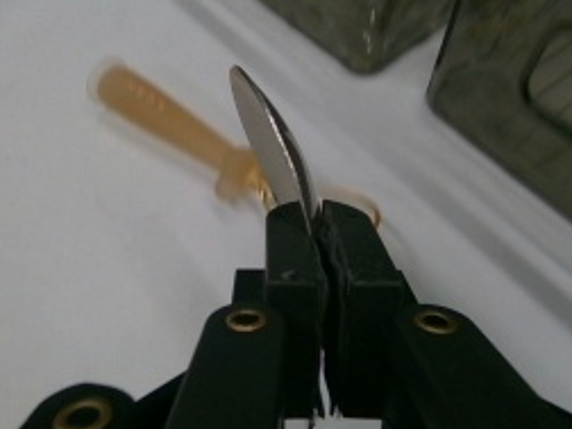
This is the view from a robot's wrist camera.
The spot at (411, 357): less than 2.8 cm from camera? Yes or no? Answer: no
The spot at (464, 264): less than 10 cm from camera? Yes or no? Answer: no
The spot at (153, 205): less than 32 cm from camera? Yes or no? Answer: yes
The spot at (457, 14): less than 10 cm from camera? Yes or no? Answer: no
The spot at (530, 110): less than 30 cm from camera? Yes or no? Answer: yes
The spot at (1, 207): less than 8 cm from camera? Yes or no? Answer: no
